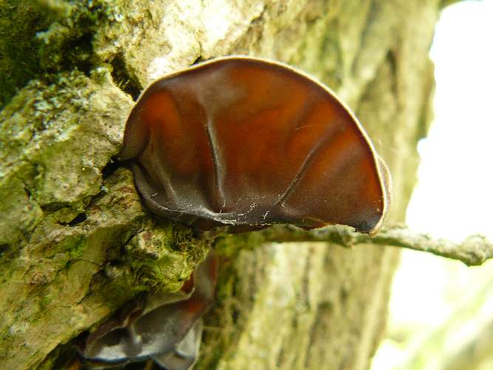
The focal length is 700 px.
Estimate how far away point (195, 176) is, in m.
0.156
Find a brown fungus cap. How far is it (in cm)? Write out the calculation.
Pixel: (253, 149)
Edge pixels: (126, 125), (386, 178)
Apparent size = √((386 − 126)² + (178 − 125)²) = 265 px
Actual size ≈ 5.6 cm
Depth = focal length × actual size ÷ apparent size = 700 × 5.6 ÷ 265 = 14.8 cm
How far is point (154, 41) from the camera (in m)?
0.165
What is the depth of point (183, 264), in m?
0.164
